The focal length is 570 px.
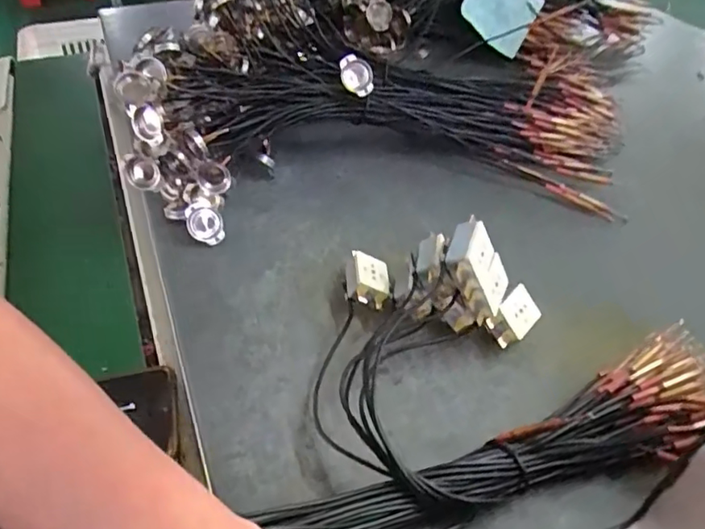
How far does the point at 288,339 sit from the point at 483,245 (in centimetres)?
15.0

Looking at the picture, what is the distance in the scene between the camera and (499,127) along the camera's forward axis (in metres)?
0.567

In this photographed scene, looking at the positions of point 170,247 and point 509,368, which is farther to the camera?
point 170,247

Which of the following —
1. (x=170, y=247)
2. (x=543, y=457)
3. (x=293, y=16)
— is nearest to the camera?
(x=543, y=457)

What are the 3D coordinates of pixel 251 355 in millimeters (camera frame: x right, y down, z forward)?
(-69, 62, 393)

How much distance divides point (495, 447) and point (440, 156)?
318 mm

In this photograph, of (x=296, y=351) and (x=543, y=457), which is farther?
(x=296, y=351)

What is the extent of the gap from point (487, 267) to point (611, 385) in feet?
0.331

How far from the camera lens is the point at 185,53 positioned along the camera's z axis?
52.3 cm

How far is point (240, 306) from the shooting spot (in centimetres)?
42.6

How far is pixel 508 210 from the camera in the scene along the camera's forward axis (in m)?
0.529

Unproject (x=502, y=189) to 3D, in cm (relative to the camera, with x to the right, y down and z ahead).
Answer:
(13.7, -6.9, 52.3)

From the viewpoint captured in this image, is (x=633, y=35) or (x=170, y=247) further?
(x=633, y=35)

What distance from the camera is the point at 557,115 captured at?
1.904ft

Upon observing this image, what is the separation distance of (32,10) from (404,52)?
6.702 feet

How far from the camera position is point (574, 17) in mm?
765

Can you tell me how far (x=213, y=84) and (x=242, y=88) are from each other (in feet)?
0.106

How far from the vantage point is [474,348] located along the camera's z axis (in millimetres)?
407

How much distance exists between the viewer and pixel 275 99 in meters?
0.514

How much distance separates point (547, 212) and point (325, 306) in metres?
0.243

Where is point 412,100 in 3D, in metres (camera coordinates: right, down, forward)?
(0.058, -0.161, 0.561)

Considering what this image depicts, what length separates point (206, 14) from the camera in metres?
0.561

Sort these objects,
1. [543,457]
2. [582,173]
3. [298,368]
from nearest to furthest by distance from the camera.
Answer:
[543,457] → [298,368] → [582,173]
